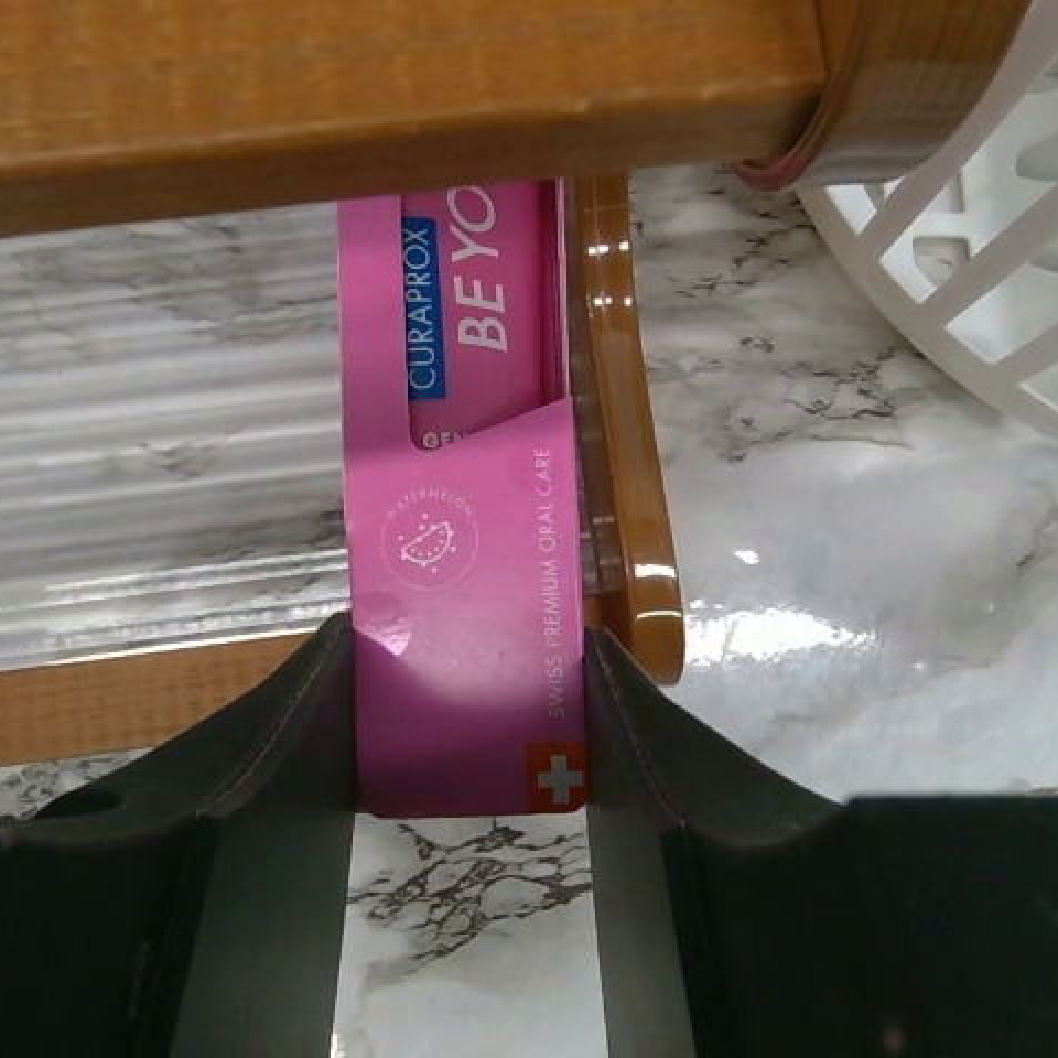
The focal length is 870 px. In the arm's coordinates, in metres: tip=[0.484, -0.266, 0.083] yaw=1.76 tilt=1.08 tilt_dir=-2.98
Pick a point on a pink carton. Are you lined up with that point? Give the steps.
Pink carton: at (461, 530)
Where the gripper would land if it went straight down: (482, 648)
Gap right in the image ≈ -0.003 m
Gap up in the image ≈ 0.017 m
Image right, in the arm's axes = (cos(yaw), sin(yaw)) = (cos(1.76), sin(1.76)) = (-0.188, 0.982)
Image up, in the arm's axes = (-sin(yaw), cos(yaw)) = (-0.982, -0.188)
Move = gap right * image right + gap up * image up = -0.003 * (-0.188, 0.982) + 0.017 * (-0.982, -0.188) = (-0.016, -0.006) m
New position = tip + move = (0.484, -0.266) + (-0.016, -0.006) = (0.468, -0.272) m
Length of the move = sqrt((-0.016)^2 + (-0.006)^2) = 0.017 m
Lined up (within 0.02 m)? 0.017 < 0.02, so yes
